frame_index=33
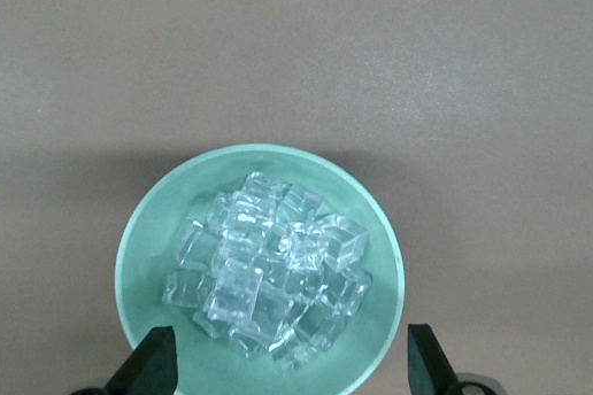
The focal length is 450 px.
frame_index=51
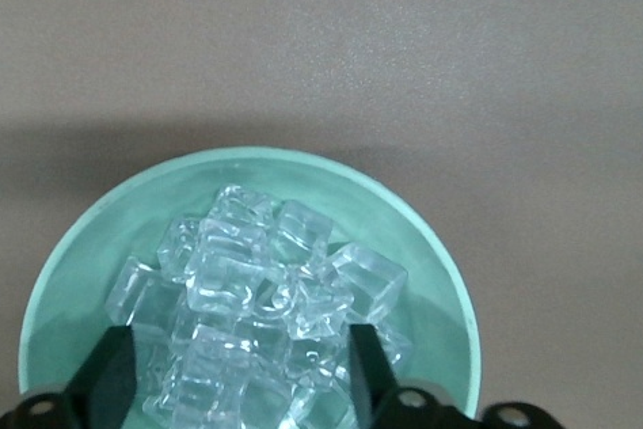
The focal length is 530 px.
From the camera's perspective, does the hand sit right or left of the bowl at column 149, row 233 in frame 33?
right
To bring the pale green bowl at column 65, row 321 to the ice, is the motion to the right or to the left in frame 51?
right
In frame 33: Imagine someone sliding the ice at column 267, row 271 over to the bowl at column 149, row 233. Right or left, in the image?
left
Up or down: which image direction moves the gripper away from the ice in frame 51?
down
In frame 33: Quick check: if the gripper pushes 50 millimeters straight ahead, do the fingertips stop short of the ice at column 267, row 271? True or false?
true
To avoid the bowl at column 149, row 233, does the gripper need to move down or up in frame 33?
down
